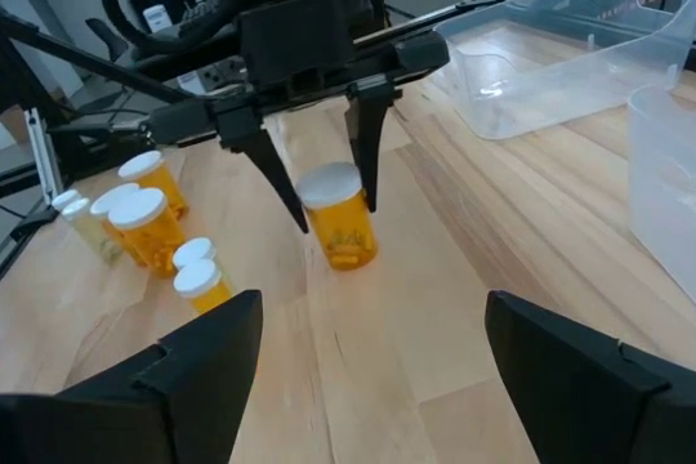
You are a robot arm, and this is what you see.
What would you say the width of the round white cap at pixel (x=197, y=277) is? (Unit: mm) Around 25 mm
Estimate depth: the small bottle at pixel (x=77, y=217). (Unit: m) Around 0.390 m
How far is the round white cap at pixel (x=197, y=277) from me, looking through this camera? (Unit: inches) Around 9.5 in
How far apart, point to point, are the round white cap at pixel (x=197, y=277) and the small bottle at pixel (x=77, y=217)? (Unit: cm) Around 22.4 cm
